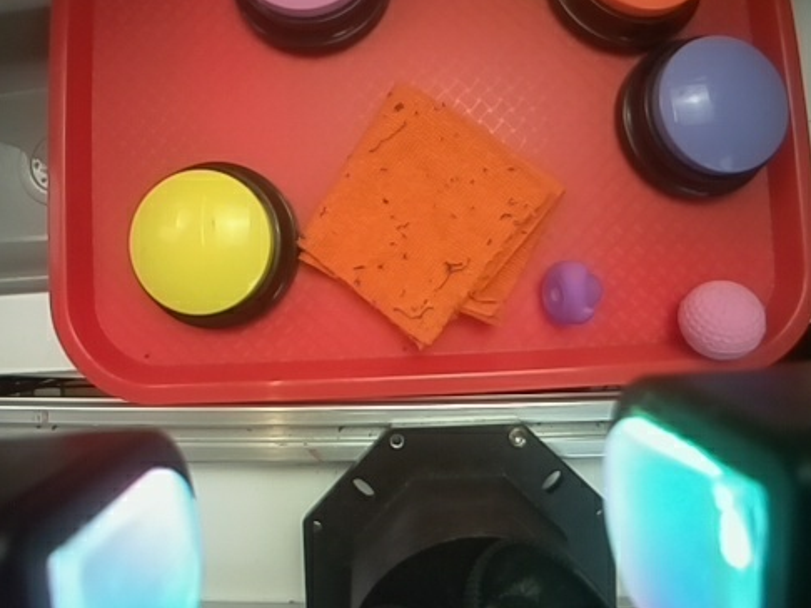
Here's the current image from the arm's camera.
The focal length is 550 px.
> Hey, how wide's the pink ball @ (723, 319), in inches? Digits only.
1.6
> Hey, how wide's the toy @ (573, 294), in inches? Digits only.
1.2
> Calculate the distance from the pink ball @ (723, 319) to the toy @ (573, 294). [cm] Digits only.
7.3
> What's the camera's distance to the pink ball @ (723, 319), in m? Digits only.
0.260
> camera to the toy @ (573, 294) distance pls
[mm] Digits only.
269
